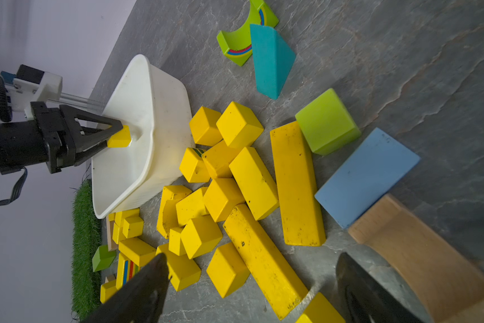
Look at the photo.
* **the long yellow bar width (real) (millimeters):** 32
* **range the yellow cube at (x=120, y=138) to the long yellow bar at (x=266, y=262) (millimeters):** 297
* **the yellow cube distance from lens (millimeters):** 313
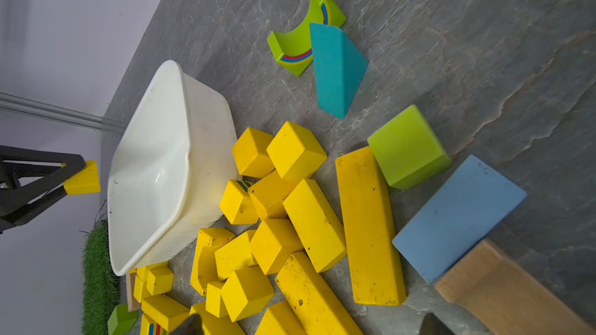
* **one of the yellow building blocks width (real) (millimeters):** 33
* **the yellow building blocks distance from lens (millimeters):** 177
